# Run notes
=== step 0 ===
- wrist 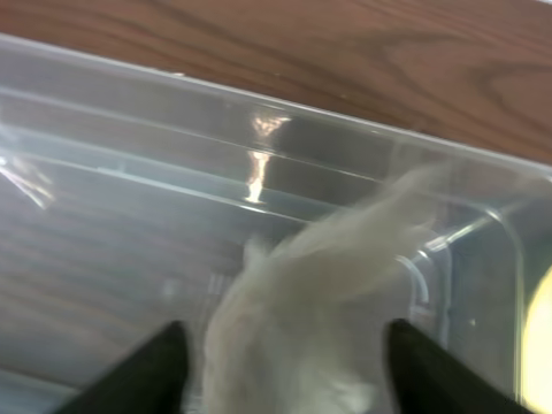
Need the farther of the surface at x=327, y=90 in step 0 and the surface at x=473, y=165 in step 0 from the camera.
surface at x=327, y=90 in step 0
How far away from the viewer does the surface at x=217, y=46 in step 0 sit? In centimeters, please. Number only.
27.7
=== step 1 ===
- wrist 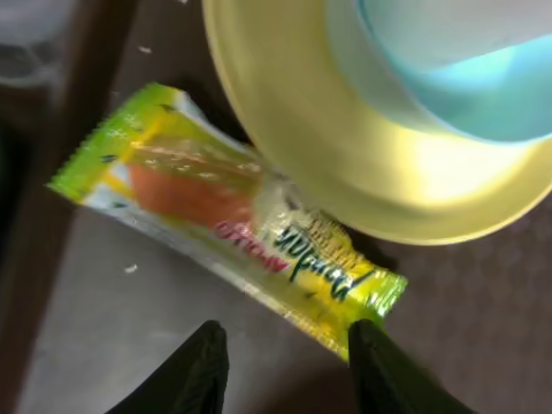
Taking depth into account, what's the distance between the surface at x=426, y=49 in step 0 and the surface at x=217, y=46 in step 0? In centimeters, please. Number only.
16.1
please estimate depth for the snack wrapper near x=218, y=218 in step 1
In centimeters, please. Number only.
14.2
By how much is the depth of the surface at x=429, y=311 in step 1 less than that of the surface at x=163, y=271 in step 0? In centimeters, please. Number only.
4.0
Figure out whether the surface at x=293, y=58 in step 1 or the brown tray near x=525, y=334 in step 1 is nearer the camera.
surface at x=293, y=58 in step 1
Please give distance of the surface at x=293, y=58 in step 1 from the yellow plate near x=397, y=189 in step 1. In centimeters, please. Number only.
7.0
